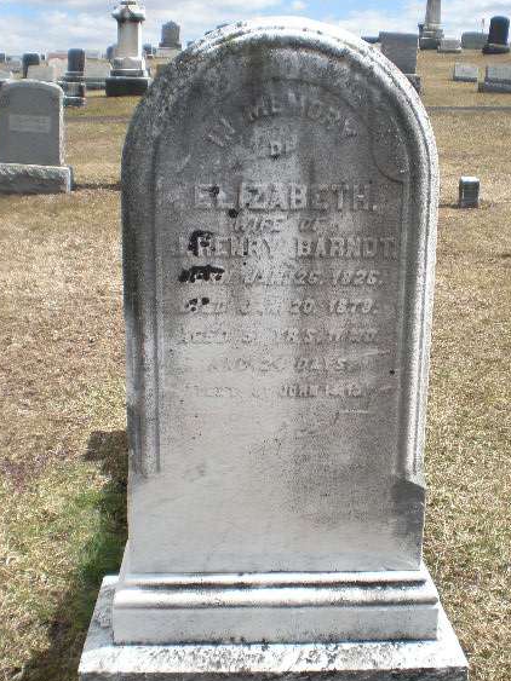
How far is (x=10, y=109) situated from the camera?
37.7 feet

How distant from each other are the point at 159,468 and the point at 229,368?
401 millimetres

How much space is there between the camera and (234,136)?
7.20 ft

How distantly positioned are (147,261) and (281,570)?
111 cm

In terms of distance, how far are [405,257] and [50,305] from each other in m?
5.70

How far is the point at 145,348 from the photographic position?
2.37 m

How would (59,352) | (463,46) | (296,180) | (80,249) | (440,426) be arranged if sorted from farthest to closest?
(463,46), (80,249), (59,352), (440,426), (296,180)

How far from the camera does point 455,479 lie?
4478 mm

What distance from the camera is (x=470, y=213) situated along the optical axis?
1122cm

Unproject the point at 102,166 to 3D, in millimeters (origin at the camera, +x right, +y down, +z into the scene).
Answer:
(-2690, -3060, 13720)

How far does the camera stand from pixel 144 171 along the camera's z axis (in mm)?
2205

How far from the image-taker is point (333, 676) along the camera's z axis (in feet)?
8.05

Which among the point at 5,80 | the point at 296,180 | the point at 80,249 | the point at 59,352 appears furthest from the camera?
the point at 5,80

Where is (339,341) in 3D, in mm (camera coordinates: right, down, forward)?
(260, 4, 2397)

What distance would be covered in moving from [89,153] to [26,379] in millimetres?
10079

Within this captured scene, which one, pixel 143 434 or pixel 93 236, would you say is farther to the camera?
pixel 93 236

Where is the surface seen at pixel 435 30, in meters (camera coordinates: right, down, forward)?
(9.15, -15.77, 39.77)

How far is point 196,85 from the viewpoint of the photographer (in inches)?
84.4

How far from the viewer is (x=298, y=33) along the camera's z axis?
2.12 meters

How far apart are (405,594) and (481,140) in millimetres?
14896

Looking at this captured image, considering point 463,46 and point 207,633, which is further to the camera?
point 463,46

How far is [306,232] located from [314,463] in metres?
0.75

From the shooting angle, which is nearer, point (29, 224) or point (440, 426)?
point (440, 426)
